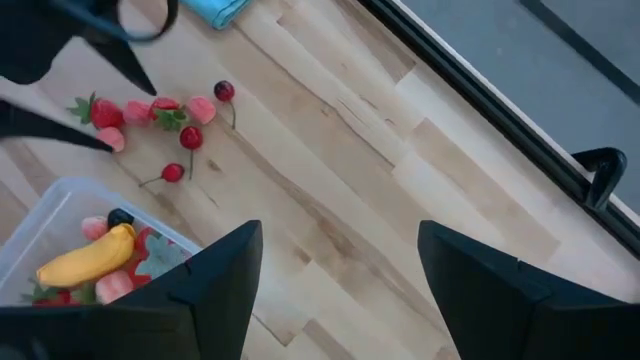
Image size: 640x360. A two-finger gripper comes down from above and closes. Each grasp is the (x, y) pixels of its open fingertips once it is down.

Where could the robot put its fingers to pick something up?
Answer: [[219, 75], [234, 111]]

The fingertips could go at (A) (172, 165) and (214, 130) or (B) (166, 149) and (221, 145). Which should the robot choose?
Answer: B

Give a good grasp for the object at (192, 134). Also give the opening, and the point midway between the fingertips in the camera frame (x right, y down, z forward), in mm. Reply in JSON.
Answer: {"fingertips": [[176, 143], [211, 142]], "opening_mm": 40, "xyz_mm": [-142, -43, 372]}

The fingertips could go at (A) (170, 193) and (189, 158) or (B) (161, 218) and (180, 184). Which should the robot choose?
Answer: A

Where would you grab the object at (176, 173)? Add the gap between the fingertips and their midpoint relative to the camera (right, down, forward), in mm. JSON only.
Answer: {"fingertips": [[167, 191], [185, 157]], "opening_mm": 42, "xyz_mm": [-159, -7, 365]}

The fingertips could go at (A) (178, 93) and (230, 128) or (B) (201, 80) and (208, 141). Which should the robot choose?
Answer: A

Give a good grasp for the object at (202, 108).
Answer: [[187, 91], [220, 132]]

